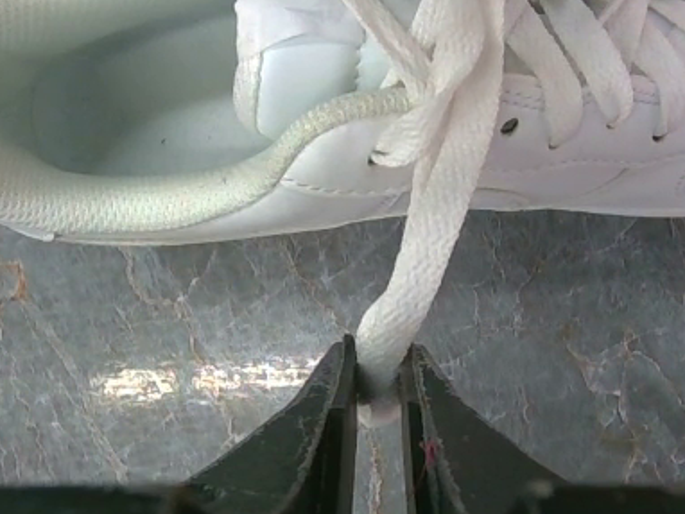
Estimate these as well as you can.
estimated 3D distance, the surface at [488, 464] to the surface at [524, 185]	0.085 metres
estimated 3D distance, the surface at [34, 233] to the surface at [34, 6]	0.051 metres
nearer the camera, the surface at [488, 464] or the surface at [524, 185]	the surface at [488, 464]
